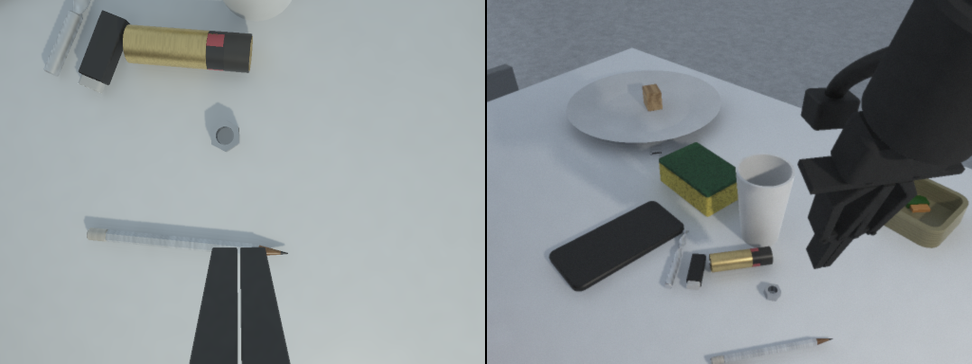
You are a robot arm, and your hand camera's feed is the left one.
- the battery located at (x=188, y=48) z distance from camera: 0.192 m
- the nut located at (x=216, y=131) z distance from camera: 0.206 m
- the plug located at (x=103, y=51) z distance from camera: 0.204 m
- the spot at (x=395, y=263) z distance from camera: 0.214 m
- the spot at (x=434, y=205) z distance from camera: 0.211 m
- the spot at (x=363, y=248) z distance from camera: 0.214 m
